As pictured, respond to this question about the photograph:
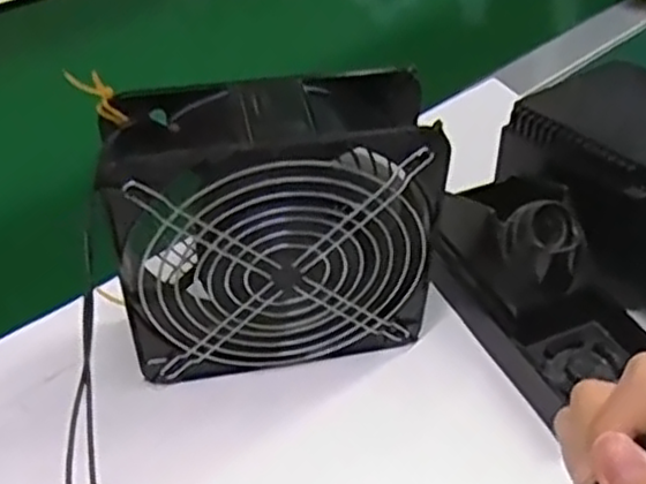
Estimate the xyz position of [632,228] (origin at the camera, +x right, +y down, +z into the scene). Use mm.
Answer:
(172, -7, 439)

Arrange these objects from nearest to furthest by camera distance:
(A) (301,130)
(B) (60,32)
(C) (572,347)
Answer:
(A) (301,130), (C) (572,347), (B) (60,32)

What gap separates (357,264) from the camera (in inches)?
15.00

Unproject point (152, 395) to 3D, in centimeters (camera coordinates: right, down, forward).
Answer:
(-8.8, 7.9, 41.2)

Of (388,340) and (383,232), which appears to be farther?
(388,340)

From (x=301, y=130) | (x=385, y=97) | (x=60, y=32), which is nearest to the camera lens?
(x=301, y=130)

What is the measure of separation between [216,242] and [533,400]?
185mm

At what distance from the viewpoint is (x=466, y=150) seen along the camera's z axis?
26.18 inches

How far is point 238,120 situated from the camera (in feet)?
1.121

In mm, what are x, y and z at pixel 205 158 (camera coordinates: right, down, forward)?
(-49, -35, 331)

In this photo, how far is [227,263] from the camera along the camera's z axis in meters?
0.365

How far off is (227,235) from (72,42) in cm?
87.2

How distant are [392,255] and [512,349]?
0.090 meters

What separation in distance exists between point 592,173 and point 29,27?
892 millimetres

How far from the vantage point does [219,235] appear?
0.350 m

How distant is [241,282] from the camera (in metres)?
0.377

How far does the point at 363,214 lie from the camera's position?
1.184ft

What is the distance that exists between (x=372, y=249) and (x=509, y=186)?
0.442 ft

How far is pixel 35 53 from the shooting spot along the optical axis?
1112 mm

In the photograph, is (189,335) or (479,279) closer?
(189,335)

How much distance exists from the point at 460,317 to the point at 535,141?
0.114m

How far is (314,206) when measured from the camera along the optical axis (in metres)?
0.354
